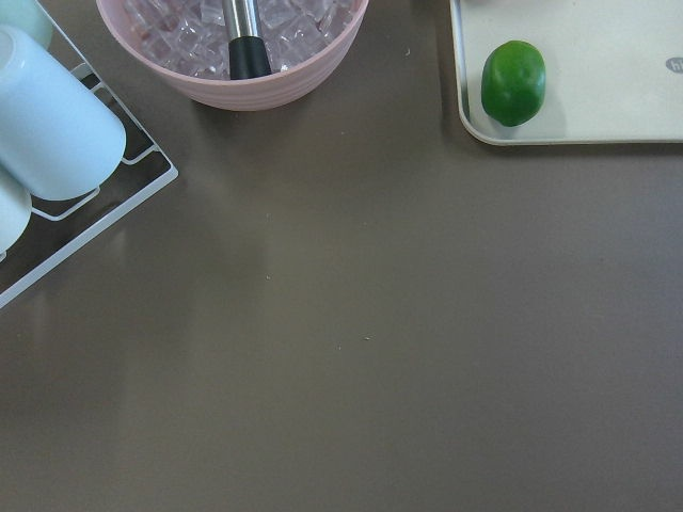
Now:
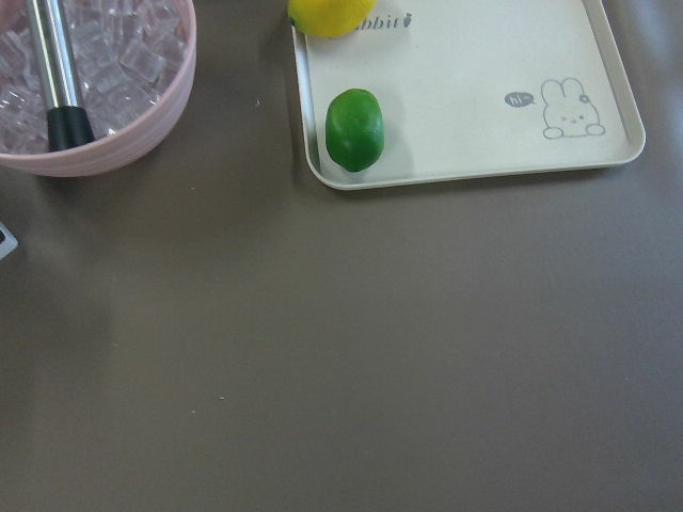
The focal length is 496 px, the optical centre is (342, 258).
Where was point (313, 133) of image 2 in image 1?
[464, 85]
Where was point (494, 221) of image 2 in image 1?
[649, 188]
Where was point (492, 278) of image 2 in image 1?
[643, 247]
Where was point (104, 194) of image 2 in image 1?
[257, 132]
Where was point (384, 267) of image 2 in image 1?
[531, 225]
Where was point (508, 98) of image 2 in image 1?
[669, 63]
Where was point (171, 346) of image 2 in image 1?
[318, 283]
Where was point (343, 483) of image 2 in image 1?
[480, 433]
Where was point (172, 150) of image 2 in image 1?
[323, 94]
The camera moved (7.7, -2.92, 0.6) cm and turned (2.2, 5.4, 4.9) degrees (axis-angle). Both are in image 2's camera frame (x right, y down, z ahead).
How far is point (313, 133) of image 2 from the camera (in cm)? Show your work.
Match in image 1: (464, 85)
Lens distortion: small
Corrected for the turn = (464, 85) rotated by (-2.2, -5.4, -4.9) degrees = (400, 101)
Disparity in x = 400 - 313 = 87 px
Pixels from centre = 400 - 342 = 58 px
Depth = (focal length * move right - pixels from centre * move ahead) / disparity = (496 * 7.7 - 58 * 0.6) / 87 = (3819.2 - 34.8) / 87 = 3784.4 / 87 = 43.5 cm
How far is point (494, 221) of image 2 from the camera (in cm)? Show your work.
Match in image 1: (649, 188)
Lens distortion: small
Corrected for the turn = (649, 188) rotated by (-2.2, -5.4, -4.9) degrees = (581, 188)
Disparity in x = 581 - 494 = 87 px
Pixels from centre = 581 - 342 = 239 px
Depth = (focal length * move right - pixels from centre * move ahead) / disparity = (496 * 7.7 - 239 * 0.6) / 87 = (3819.2 - 143.4) / 87 = 3675.8 / 87 = 42.3 cm
